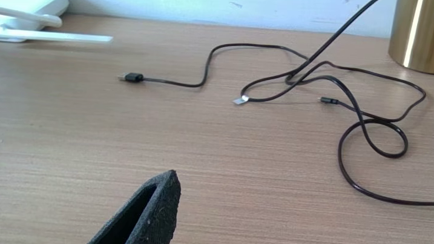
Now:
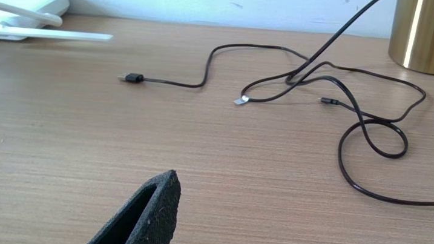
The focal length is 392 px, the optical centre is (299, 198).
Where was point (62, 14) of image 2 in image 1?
[61, 14]
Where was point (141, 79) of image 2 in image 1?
[141, 78]
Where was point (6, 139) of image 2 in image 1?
[5, 139]
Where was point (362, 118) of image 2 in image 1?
[362, 118]
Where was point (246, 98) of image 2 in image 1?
[245, 98]
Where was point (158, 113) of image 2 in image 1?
[158, 113]
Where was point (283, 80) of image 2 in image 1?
[283, 79]
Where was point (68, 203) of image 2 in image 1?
[67, 203]
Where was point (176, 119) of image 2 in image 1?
[175, 119]
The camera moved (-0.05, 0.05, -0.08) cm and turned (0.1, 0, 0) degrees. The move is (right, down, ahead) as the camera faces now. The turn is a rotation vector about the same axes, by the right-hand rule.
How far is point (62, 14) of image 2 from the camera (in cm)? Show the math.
Match in image 1: (61, 14)
Lens distortion: too large to triangulate
Depth by eye ≈ 62.7 cm
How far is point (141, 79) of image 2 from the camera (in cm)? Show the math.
Match in image 1: (141, 78)
Lens distortion: small
Without the rotation = (141, 78) rotated by (-0.1, 0, 0) degrees = (141, 79)
Disparity in x = 141 - 141 = 0 px, too small to triangulate
Depth by eye ≈ 48.2 cm
